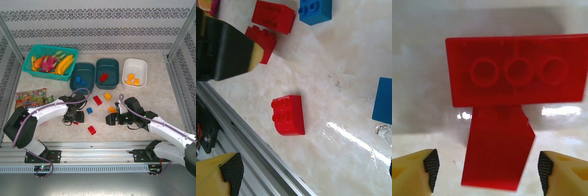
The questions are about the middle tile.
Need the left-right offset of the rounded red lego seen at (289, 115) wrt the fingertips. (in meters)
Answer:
Left 0.031 meters.
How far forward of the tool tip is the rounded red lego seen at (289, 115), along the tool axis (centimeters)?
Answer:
Approximately 10.9 centimeters.
